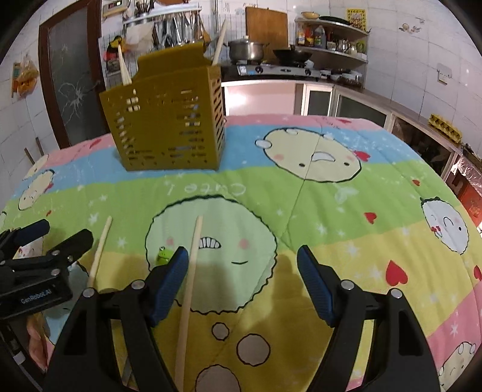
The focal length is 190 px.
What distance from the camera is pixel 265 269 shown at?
0.431 ft

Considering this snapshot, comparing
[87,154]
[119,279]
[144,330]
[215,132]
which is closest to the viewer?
[144,330]

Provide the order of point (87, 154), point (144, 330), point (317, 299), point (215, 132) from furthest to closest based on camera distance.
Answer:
point (87, 154) → point (215, 132) → point (317, 299) → point (144, 330)

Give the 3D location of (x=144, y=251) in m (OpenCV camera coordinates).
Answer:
(-0.085, 0.047, 0.142)

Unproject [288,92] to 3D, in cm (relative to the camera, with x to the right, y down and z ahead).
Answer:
(33.0, -75.2, 114.0)

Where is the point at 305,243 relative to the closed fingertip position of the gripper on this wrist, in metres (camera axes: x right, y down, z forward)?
(0.051, 0.001, 0.016)

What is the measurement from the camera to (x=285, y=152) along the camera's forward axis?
0.811ft

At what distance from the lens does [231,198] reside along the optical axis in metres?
0.19

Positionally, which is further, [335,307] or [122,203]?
[122,203]

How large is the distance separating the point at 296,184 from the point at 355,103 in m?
1.34

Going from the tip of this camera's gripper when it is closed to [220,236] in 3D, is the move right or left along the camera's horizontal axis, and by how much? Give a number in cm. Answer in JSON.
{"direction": "left", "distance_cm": 2.0}

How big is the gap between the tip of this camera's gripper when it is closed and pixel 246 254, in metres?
0.01

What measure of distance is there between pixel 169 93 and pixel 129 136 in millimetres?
85

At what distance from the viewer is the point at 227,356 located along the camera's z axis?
0.278 feet

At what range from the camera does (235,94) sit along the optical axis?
1010mm

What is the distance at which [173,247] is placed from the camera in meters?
0.15

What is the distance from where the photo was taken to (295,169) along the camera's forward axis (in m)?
0.22

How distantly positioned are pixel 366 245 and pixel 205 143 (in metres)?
0.20

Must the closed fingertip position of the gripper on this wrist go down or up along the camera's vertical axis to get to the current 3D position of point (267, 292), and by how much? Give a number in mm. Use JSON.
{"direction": "down", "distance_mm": 30}

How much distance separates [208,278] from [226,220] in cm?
5.7

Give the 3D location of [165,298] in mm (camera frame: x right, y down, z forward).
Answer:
(-37, 48, 74)

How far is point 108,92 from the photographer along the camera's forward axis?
0.16 metres

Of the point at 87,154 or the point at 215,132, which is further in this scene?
the point at 87,154

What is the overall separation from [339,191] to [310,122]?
201 mm

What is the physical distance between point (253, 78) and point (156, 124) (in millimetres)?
1011

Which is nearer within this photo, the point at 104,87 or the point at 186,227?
the point at 186,227

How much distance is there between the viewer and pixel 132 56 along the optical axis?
91.6cm
